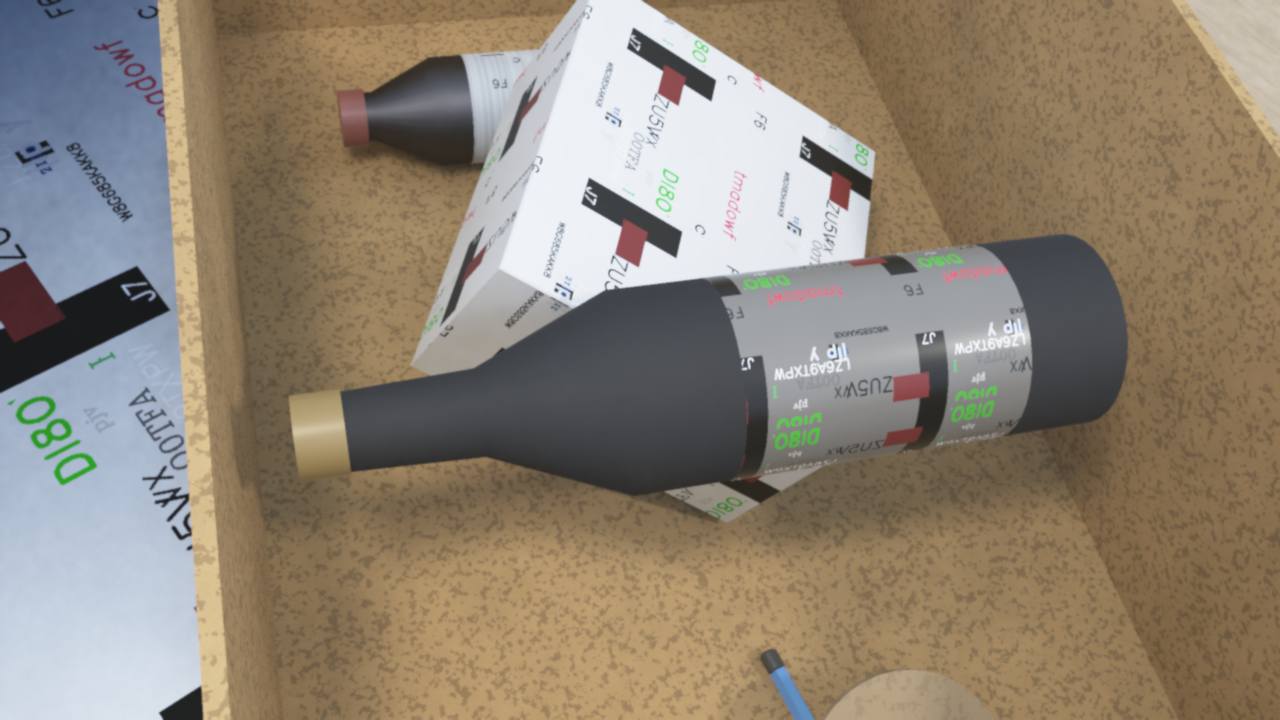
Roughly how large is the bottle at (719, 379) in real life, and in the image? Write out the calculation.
True size ≈ 30.1 cm
Opposite edges: (293, 433), (1126, 329)
Size in pixels = √((1126 - 293)² + (433 - 329)²) = 839 px
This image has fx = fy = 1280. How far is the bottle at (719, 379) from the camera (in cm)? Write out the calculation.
Depth = focal length × true size / size in pixels = 1280 × 30.1 / 839 = 45.9 cm
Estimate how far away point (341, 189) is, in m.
0.69
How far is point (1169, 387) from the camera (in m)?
0.56
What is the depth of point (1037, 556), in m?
0.62
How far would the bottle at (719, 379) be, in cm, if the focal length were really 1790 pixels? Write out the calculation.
Depth = focal length × true size / size in pixels = 1790 × 30.1 / 839 = 64.2 cm
